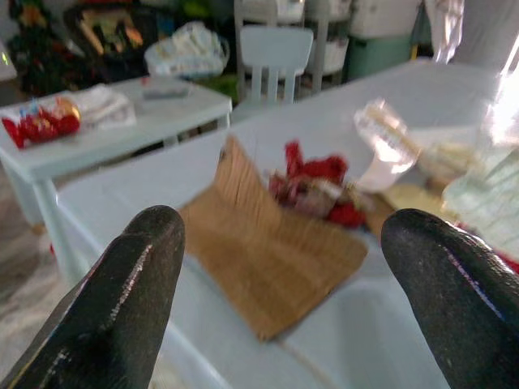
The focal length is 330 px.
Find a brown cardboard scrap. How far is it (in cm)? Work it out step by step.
Pixel: (268, 252)
Endpoints: (195, 196), (322, 300)
Apparent size = √((322 - 195)² + (300 - 196)²) = 164 px
Physical size ≈ 9.8 cm
Distance = focal length × physical size / apparent size = 330 × 9.8 / 164 = 19.7 cm
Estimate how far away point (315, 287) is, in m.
0.168
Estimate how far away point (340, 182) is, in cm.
21.2
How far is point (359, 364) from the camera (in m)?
0.143
